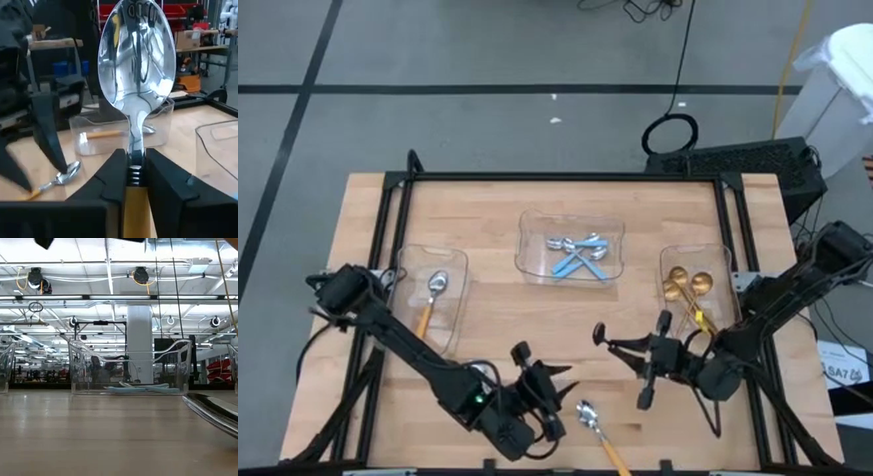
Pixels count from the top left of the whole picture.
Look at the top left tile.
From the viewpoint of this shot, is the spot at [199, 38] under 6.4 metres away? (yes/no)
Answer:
Yes.
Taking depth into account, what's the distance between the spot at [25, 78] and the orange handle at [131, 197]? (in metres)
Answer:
0.173 metres.
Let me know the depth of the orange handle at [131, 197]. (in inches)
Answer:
3.7 inches.
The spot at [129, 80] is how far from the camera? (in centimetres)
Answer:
11.6 centimetres.
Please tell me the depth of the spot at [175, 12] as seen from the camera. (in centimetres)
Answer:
409.3 centimetres.
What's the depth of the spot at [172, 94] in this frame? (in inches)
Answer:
33.8 inches.
